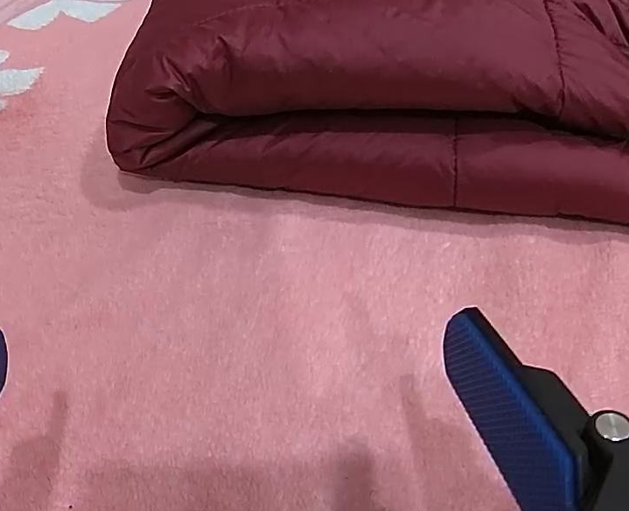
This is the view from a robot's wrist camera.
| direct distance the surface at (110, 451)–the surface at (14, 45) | 33 centimeters |
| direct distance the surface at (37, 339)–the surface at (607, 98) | 22 centimeters |
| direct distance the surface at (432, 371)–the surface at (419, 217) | 7 centimeters |
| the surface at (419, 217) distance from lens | 21 centimeters |
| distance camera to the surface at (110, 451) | 14 centimeters |
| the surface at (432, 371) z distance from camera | 16 centimeters |
